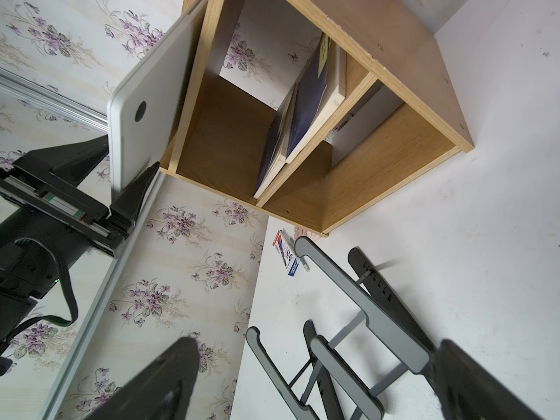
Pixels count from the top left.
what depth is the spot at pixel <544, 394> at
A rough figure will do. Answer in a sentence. Seen from the camera, the spot at pixel <544, 394> lies at a depth of 17 cm.
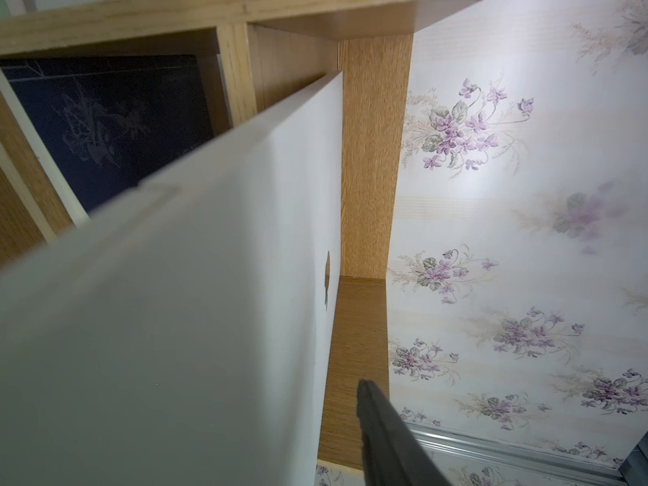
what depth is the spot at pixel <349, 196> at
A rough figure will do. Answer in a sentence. Seen from the camera, the spot at pixel <349, 196> lies at a depth of 38 cm.
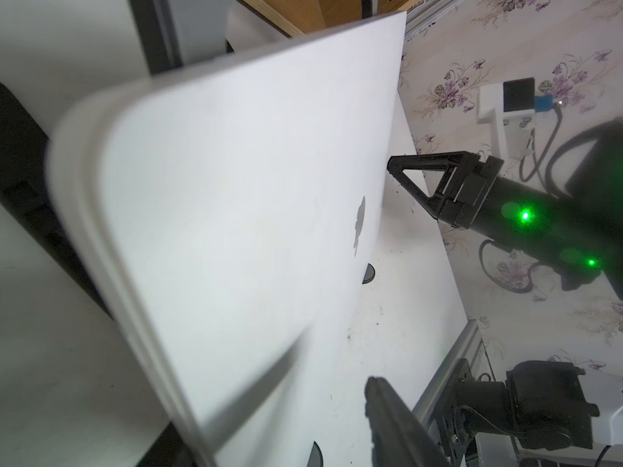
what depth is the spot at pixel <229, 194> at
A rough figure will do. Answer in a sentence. Seen from the camera, the spot at pixel <229, 194> lies at a depth of 5 cm.
